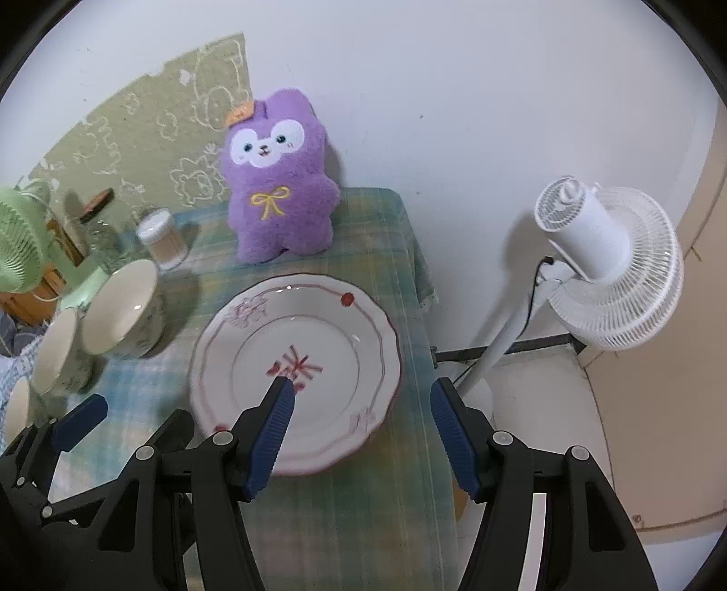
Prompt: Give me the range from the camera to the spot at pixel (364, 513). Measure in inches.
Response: around 6.5in

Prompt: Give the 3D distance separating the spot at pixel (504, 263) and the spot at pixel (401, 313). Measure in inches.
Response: around 17.1in

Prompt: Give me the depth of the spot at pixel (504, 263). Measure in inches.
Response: around 22.5in

